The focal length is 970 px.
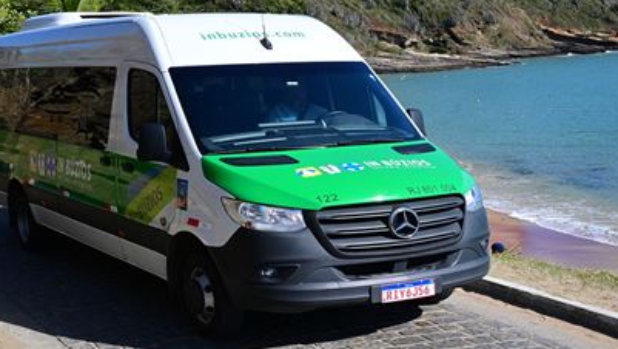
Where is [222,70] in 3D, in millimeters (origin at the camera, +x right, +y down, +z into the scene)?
(-711, -858, 7938)

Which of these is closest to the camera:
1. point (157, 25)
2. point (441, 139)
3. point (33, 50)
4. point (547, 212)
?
point (157, 25)

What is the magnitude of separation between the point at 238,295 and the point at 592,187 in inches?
754

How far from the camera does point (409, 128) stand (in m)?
8.26

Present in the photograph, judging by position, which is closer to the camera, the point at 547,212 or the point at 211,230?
the point at 211,230

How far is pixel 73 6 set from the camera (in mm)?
31434

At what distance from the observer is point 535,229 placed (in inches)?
690

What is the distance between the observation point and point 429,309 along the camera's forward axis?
8288 millimetres

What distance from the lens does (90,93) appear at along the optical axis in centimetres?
905

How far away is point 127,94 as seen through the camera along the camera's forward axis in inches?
327

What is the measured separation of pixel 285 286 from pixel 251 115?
64.1 inches

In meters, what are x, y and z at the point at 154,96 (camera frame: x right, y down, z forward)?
(-1.27, -0.64, 7.91)

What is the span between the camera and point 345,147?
7663 millimetres

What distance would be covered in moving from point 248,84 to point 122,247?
6.30ft

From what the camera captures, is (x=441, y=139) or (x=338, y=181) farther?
(x=441, y=139)

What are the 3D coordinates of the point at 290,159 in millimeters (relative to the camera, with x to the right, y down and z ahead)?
(-138, -109, 7196)

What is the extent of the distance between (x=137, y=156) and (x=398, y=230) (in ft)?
7.38

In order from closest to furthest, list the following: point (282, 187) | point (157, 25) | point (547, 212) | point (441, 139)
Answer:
1. point (282, 187)
2. point (157, 25)
3. point (547, 212)
4. point (441, 139)

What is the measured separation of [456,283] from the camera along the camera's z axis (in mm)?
7320

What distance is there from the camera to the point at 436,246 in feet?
23.5

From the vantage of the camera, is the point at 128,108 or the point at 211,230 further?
the point at 128,108

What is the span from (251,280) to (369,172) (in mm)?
1171

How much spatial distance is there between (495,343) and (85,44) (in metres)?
4.78
